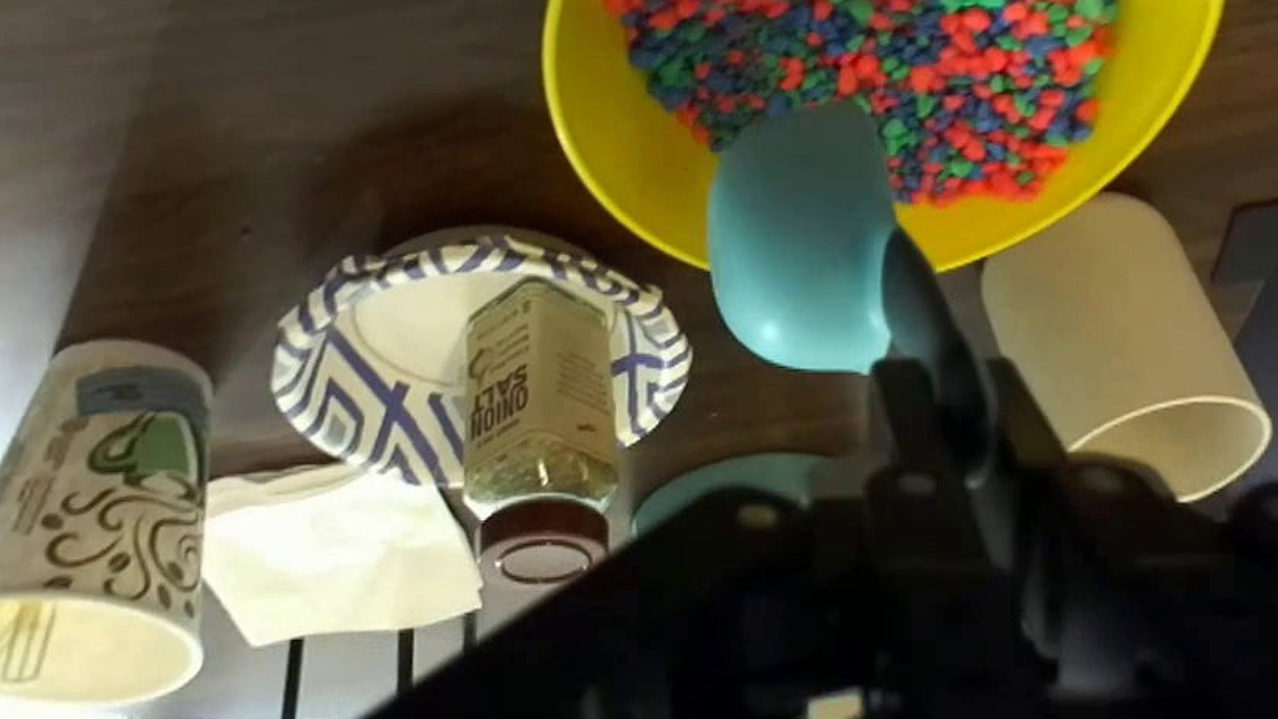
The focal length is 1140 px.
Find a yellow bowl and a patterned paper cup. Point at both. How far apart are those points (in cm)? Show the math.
Yellow bowl: pixel (645, 165), depth ≈ 35.1 cm
Patterned paper cup: pixel (64, 615), depth ≈ 37.7 cm
Offset across the image ≈ 24.4 cm
Depth offset = 37.7 − 35.1 = 2.6 cm
Total distance = √(offset across the image² + depth offset²) = √(24.4² + 2.6²) = 24.5 cm
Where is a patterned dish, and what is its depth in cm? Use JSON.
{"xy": [368, 347], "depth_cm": 46.0}
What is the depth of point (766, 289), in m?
0.20
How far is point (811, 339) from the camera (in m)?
0.20
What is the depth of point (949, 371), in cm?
16.0
